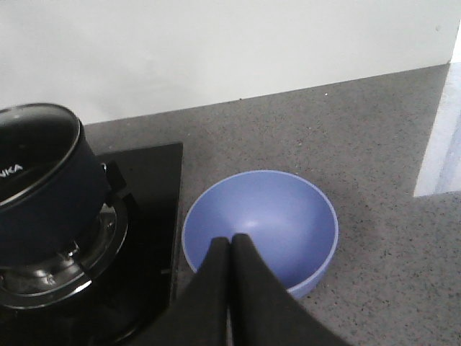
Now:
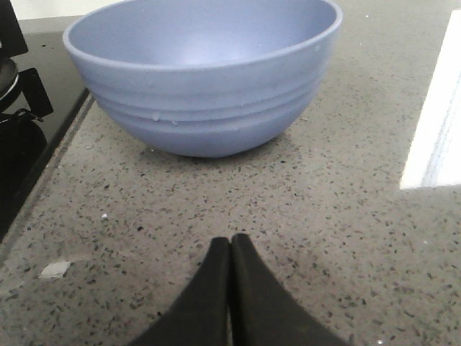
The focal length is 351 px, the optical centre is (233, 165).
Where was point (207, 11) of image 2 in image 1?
[253, 180]
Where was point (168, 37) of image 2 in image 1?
[229, 201]
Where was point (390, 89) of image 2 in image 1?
[378, 220]
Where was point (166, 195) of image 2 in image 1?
hidden
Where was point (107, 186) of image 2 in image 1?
hidden
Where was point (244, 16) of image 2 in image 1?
[278, 185]
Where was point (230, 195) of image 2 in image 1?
hidden
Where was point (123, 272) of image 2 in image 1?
out of view
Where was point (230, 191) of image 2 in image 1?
hidden
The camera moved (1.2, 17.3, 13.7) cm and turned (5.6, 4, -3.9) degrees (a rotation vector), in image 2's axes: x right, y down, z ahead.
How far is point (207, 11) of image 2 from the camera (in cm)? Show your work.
Match in image 1: (253, 180)
Lens distortion: small
With the camera's turn undone = (253, 180) rotated by (-5.6, -4, 3.9) degrees = (226, 215)
Shift in y = 215 - 11 = 204 px
Pixels from centre = 215 - 165 = 50 px
Depth = (focal length · move down - pixels from centre · move ahead) / shift = (351 · 17.3 - 50 · 13.7) / 204 = (6072.3 - 685) / 204 = 5387.3 / 204 = 26.4 cm
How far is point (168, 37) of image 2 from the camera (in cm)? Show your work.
Match in image 1: (229, 201)
Lens distortion: small
With the camera's turn undone = (229, 201) rotated by (-5.6, -4, 3.9) degrees = (201, 235)
Shift in y = 235 - 37 = 198 px
Pixels from centre = 235 - 165 = 70 px
Depth = (focal length · move down - pixels from centre · move ahead) / shift = (351 · 17.3 - 70 · 13.7) / 198 = (6072.3 - 959) / 198 = 5113.3 / 198 = 25.8 cm
